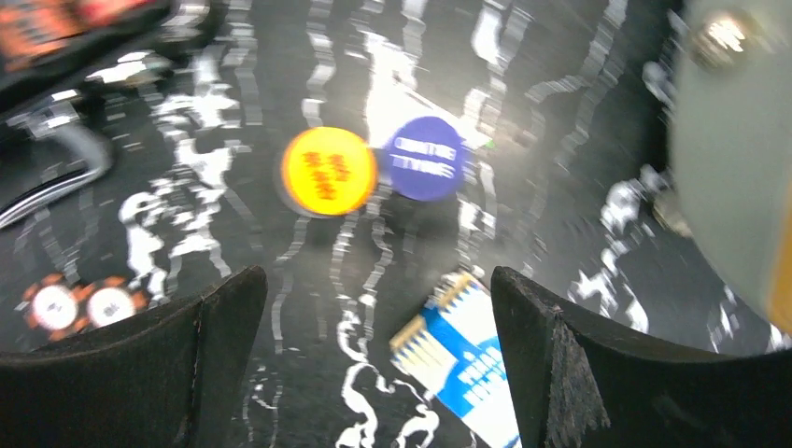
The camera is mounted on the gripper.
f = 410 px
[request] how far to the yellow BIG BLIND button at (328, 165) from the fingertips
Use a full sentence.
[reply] The gap between the jaw tips and the yellow BIG BLIND button at (328, 165) is about 9.8 cm.
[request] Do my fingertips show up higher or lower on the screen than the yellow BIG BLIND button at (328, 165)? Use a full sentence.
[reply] The fingertips are lower in the picture.
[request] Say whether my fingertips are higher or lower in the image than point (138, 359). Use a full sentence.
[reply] In the image, the fingertips appear higher than point (138, 359).
